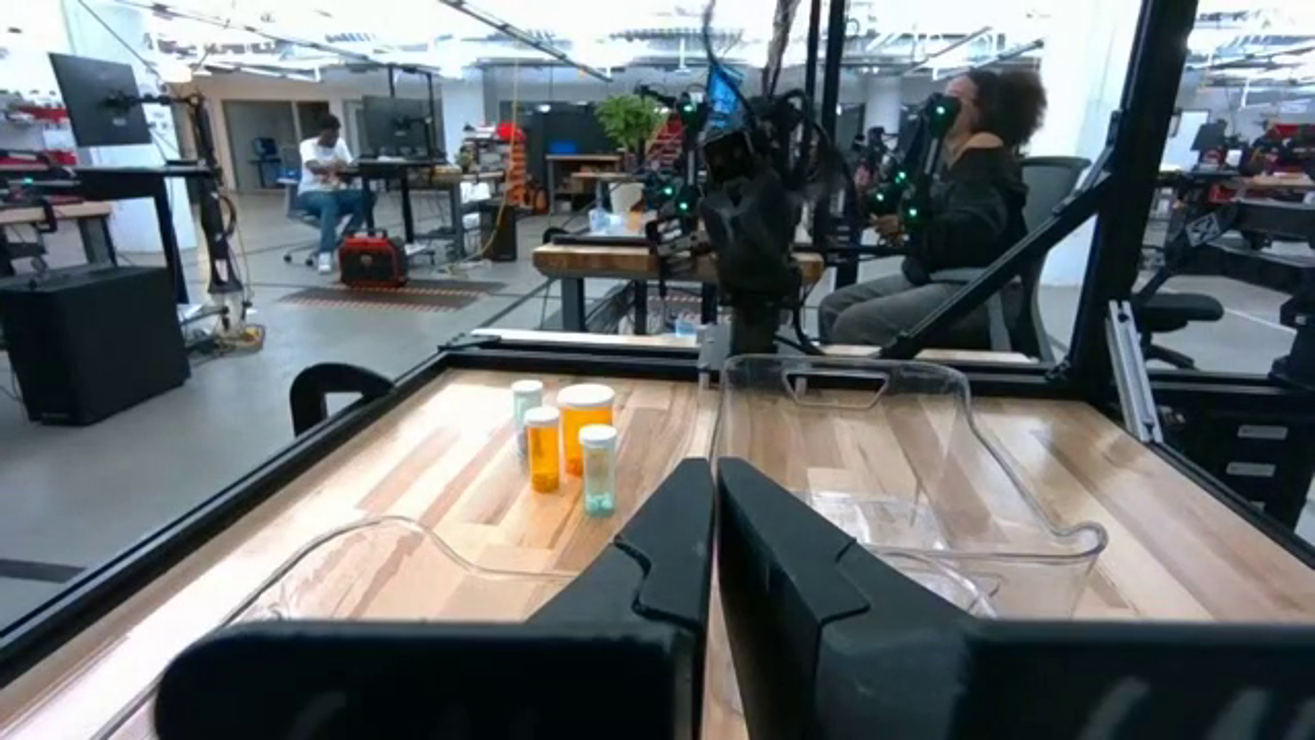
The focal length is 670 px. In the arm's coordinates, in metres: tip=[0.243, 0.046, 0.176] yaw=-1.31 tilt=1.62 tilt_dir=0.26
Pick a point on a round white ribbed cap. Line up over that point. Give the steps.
Round white ribbed cap: at (596, 434)
Where the gripper would land: below the image
Gap right in the image: about -0.055 m
Gap up in the image: about 0.338 m
Image right, in the arm's axes = (cos(yaw), sin(yaw)) = (cos(-1.31), sin(-1.31)) = (0.258, -0.966)
Image up, in the arm's axes = (-sin(yaw), cos(yaw)) = (0.966, 0.258)
Move = gap right * image right + gap up * image up = -0.055 * (0.258, -0.966) + 0.338 * (0.966, 0.258) = (0.312, 0.140) m
Target = tip + move = (0.243, 0.046) + (0.312, 0.140) = (0.555, 0.186) m
Distance to move = sqrt(0.312^2 + 0.140^2) = 0.342 m
Lined up to begin with (within 0.02 m)? 0.342 >= 0.02, so no
